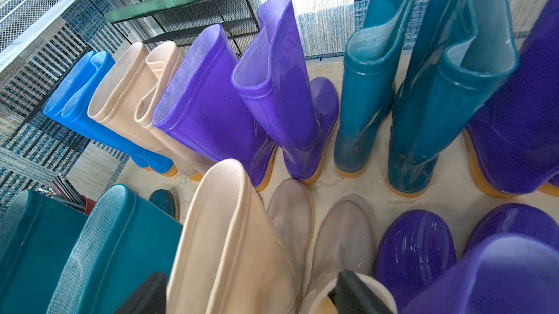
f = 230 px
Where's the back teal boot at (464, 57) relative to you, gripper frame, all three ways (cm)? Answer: right: 15.9 cm, up: 7.4 cm, forward: 12.4 cm
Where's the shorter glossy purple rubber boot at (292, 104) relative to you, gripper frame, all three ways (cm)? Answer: right: 5.3 cm, up: 1.0 cm, forward: 24.4 cm
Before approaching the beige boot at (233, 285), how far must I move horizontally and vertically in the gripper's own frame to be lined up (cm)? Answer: left: 1.4 cm, down: 6.4 cm
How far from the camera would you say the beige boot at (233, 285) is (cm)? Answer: 16.6 cm
